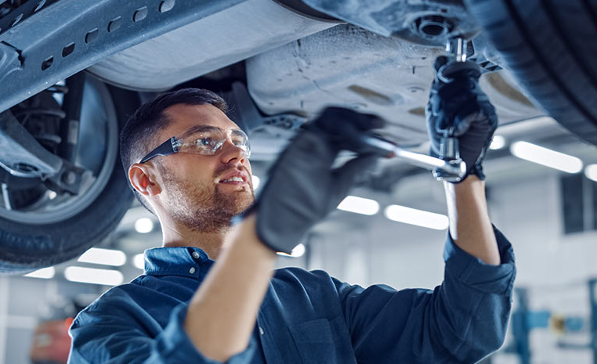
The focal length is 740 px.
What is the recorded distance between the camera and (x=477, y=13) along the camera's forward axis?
1042 mm

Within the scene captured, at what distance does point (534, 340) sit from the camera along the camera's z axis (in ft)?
34.8

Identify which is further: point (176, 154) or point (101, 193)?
point (101, 193)

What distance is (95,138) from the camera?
2.29m

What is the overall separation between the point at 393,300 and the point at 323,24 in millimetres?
645

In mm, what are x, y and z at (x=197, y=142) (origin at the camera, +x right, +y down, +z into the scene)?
(-238, -92, 1733)

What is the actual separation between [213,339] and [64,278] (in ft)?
46.8

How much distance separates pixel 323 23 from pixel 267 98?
50 cm

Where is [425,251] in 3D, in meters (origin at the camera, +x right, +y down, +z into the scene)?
(2.05, 1.13, 11.93)

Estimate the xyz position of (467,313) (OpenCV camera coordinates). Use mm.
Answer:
(338, 263, 1473)

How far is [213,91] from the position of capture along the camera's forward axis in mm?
2084

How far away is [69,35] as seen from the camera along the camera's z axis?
1645mm

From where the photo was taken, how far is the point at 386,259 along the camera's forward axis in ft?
41.3

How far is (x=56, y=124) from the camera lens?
233cm

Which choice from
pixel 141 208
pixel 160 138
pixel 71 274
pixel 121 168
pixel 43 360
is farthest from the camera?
pixel 71 274

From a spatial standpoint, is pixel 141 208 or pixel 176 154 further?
pixel 141 208

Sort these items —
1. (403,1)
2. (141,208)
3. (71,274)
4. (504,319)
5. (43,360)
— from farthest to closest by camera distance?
(71,274) → (141,208) → (43,360) → (504,319) → (403,1)

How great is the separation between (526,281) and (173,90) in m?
9.45

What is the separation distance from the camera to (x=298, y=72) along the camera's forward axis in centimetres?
194

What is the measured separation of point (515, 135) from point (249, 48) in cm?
543

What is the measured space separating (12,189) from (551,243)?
946 centimetres

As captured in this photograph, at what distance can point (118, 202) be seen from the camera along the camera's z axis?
2.26m

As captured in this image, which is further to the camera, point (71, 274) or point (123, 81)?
point (71, 274)
